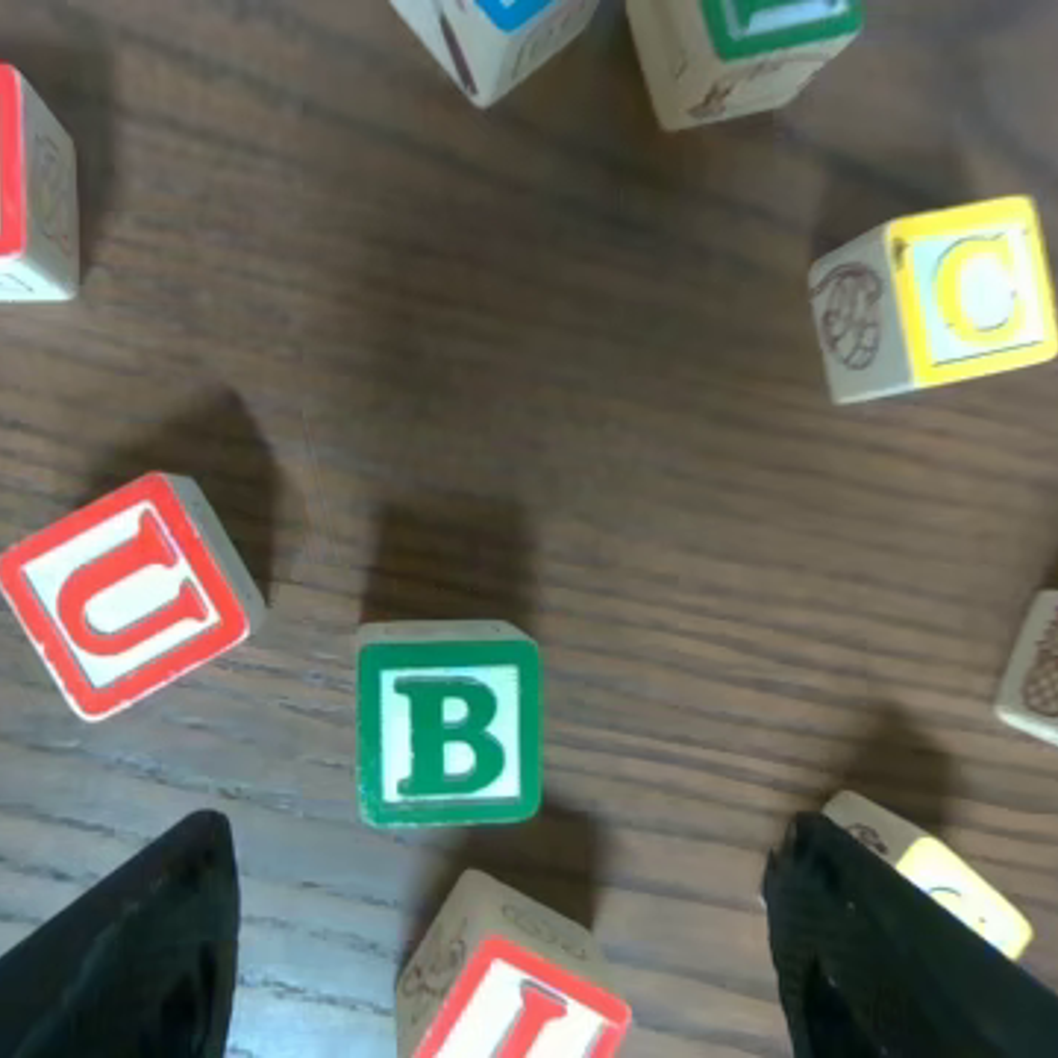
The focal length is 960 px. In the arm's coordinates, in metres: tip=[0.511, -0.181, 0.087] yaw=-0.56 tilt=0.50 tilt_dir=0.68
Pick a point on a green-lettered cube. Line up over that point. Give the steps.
Green-lettered cube: pixel (448, 674)
Going straight down, the gripper lands at: (427, 741)
Offset right in the image ≈ 0.004 m
Offset up in the image ≈ 0.011 m
Image right, in the arm's axes = (cos(yaw), sin(yaw)) = (cos(-0.56), sin(-0.56)) = (0.847, -0.531)
Image up, in the arm's axes = (-sin(yaw), cos(yaw)) = (0.531, 0.847)
Move = offset right × image right + offset up × image up = 0.004 × (0.847, -0.531) + 0.011 × (0.531, 0.847) = (0.009, 0.007) m
Target = tip + move = (0.511, -0.181) + (0.009, 0.007) = (0.520, -0.174) m
Length of the move = √(0.009² + 0.007²) = 0.011 m
Lined up before the move (within 0.02 m)? 0.011 < 0.02, so yes
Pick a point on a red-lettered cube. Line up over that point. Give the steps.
Red-lettered cube: pixel (127, 586)
Going straight down, the gripper lands at: (427, 741)
Offset right in the image ≈ -0.046 m
Offset up in the image ≈ 0.025 m
Image right, in the arm's axes = (cos(yaw), sin(yaw)) = (cos(-0.56), sin(-0.56)) = (0.847, -0.531)
Image up, in the arm's axes = (-sin(yaw), cos(yaw)) = (0.531, 0.847)
Move = offset right × image right + offset up × image up = -0.046 × (0.847, -0.531) + 0.025 × (0.531, 0.847) = (-0.026, 0.046) m
Target = tip + move = (0.511, -0.181) + (-0.026, 0.046) = (0.485, -0.135) m
Length of the move = √((-0.026)² + 0.046²) = 0.053 m
Lined up before the move (within 0.02 m)? 0.053 ≥ 0.02, so no
